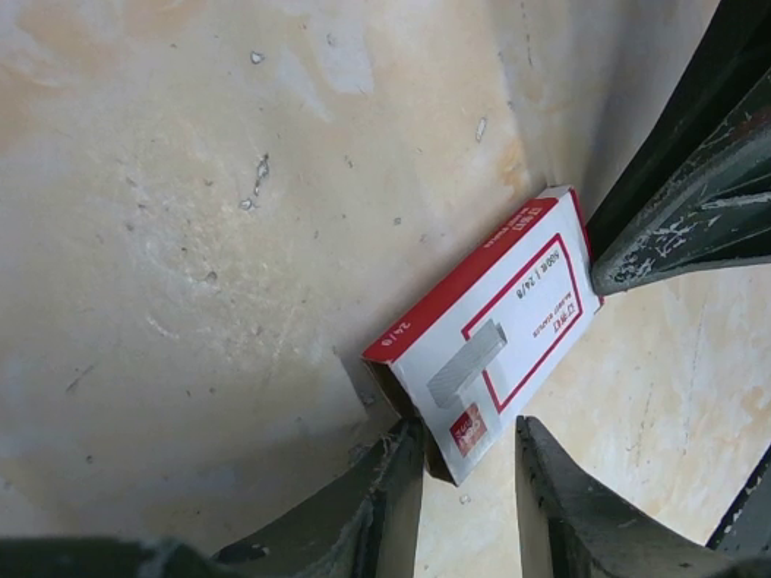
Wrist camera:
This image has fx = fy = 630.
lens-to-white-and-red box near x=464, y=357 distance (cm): 15
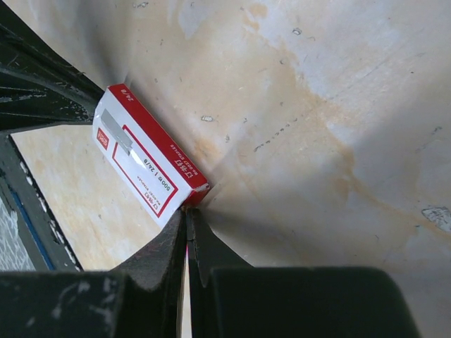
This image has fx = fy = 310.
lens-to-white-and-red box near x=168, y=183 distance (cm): 14
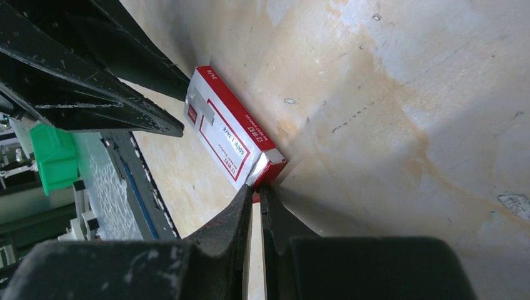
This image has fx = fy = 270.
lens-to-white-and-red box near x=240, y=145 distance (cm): 14
